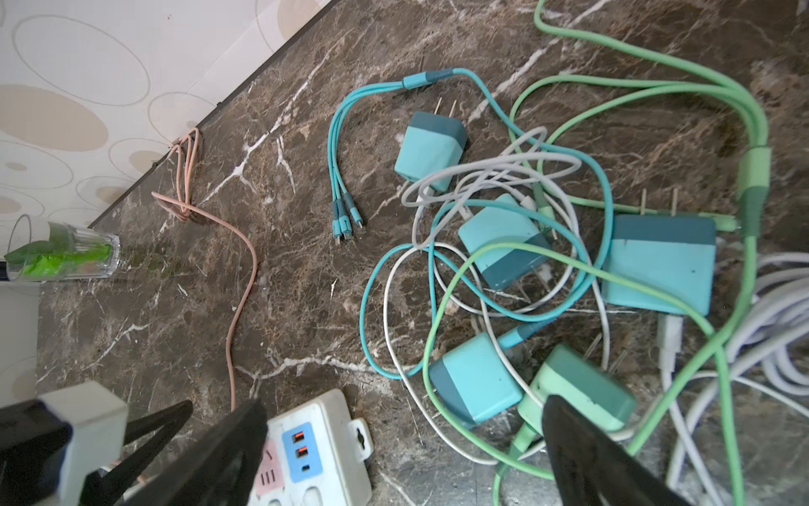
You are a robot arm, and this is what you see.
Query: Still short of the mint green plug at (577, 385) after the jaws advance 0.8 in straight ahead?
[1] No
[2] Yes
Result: 2
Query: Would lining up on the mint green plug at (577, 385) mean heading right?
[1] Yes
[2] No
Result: 1
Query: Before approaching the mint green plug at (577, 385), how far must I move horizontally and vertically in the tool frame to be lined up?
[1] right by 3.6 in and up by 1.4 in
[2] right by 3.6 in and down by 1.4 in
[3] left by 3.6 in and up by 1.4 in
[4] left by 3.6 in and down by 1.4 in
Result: 2
